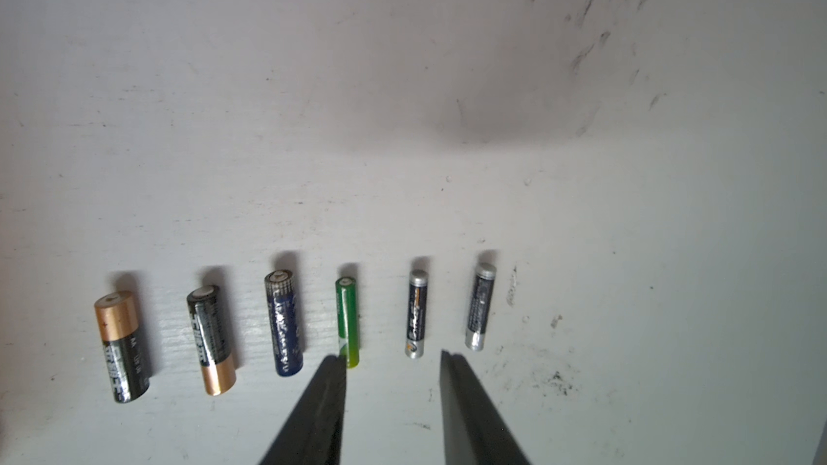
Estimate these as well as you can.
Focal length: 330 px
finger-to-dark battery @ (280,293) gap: 7.5 cm.
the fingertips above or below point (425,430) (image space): Above.
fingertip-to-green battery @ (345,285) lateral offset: 2.1 cm left.
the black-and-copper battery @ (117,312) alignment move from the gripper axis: 12.3 cm left; 2.6 cm down.
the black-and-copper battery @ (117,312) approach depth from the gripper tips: 4.5 cm.
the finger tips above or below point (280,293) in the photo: Below.
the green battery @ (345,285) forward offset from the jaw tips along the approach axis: 5.8 cm.
